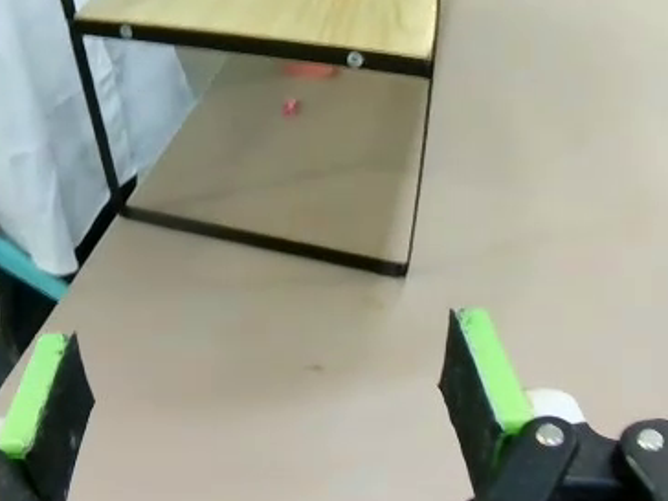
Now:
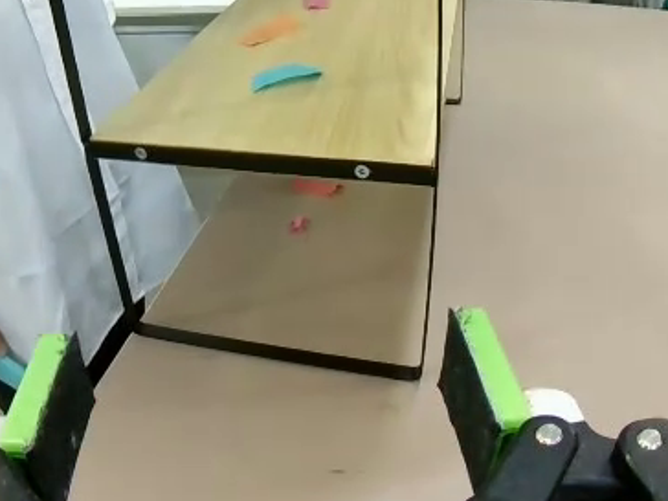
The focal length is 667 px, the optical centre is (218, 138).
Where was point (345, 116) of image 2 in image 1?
out of view
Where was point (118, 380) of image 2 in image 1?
[104, 267]
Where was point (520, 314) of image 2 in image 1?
[513, 215]
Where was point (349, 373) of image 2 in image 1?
[336, 264]
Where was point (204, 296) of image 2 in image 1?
[193, 177]
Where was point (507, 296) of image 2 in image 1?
[501, 195]
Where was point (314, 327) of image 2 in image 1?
[303, 214]
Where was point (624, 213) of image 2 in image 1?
[626, 120]
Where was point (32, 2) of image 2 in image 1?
out of view
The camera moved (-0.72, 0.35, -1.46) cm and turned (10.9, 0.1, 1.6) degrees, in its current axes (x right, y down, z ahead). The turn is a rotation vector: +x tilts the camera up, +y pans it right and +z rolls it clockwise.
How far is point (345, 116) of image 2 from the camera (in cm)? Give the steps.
Same point in image 1: out of view, so can't triangulate
Estimated depth ~ 37.6 cm
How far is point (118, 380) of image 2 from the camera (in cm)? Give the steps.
Same point in image 1: (104, 267)
Lens distortion: too large to triangulate
Estimated depth ~ 43.2 cm
